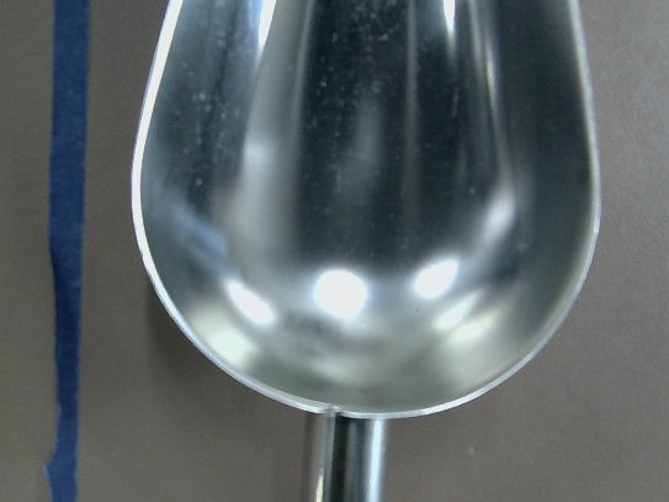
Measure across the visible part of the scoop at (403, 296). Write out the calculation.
Real span ≈ 9.8 cm
Opposite edges: (159, 296), (575, 296)
Span in the image = 575 − 159 = 416 px
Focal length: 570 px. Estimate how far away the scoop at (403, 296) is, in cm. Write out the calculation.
Distance from the camera = focal length × real span ÷ span in the image = 570 × 9.8 ÷ 416 = 13.4 cm
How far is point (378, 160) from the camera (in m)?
0.15
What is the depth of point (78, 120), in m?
0.16
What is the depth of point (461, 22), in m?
0.14
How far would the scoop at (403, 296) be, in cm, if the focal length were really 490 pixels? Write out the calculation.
Distance from the camera = focal length × real span ÷ span in the image = 490 × 9.8 ÷ 416 = 11.5 cm
